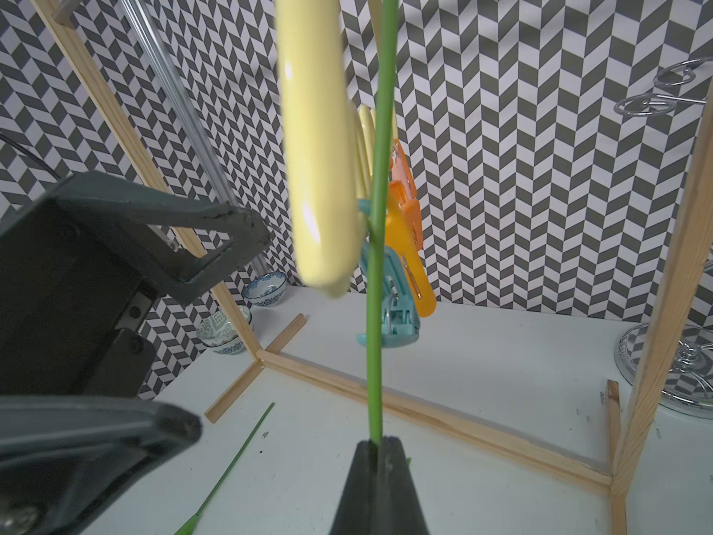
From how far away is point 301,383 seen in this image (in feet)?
1.792

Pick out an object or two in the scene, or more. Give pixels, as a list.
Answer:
- stem [375,323]

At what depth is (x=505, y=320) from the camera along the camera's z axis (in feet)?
1.828

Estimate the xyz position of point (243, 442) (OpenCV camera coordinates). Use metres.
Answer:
(-0.183, 0.266, 0.476)

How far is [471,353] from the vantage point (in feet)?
1.687

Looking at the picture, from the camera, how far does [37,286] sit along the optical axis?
11.3cm

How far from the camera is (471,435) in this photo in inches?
14.39

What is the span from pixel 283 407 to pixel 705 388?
57.8cm

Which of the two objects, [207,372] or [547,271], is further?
[207,372]

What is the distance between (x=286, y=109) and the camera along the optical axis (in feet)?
0.209

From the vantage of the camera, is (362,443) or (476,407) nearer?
(362,443)

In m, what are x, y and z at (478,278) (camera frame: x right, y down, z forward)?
(0.241, 0.022, 0.585)

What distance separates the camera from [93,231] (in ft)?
0.434

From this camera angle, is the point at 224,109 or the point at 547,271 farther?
the point at 224,109

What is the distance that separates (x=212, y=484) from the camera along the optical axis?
1.417 ft

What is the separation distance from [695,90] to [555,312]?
332 millimetres

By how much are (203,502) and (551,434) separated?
484mm

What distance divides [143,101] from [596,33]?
78.0 cm
